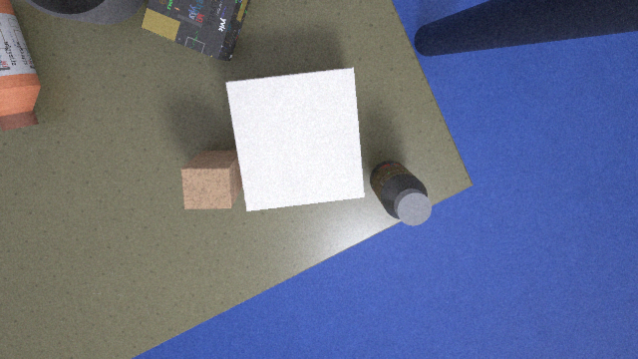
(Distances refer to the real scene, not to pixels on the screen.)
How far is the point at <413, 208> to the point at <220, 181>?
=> 169 mm
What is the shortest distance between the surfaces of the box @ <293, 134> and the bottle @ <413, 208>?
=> 15 mm
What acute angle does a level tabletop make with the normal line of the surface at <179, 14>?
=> 90°
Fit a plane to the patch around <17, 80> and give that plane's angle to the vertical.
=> 33°
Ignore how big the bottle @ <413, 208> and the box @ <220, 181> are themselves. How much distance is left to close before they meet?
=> 139 mm
